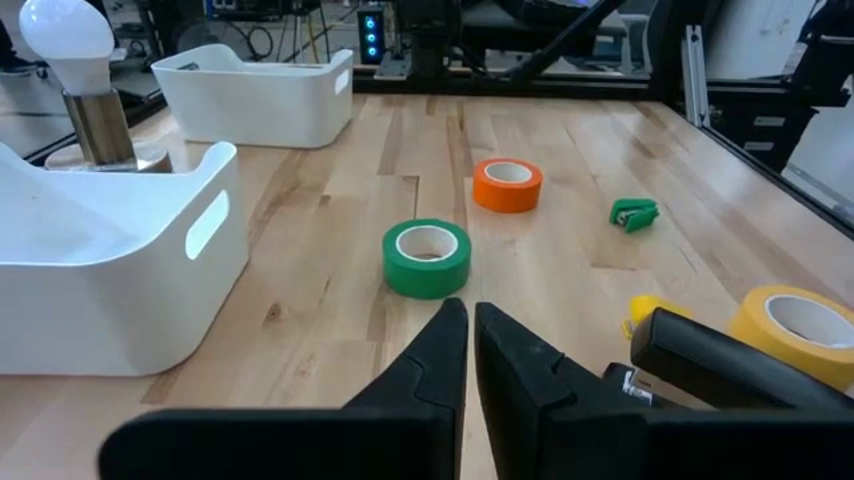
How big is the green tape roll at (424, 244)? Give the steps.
True span ≈ 5.7 cm
Opposite edges: (383, 258), (470, 258)
Span in pixels = 470 − 383 = 87 px
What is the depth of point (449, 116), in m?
0.586
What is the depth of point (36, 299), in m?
0.188
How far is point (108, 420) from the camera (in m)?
0.207
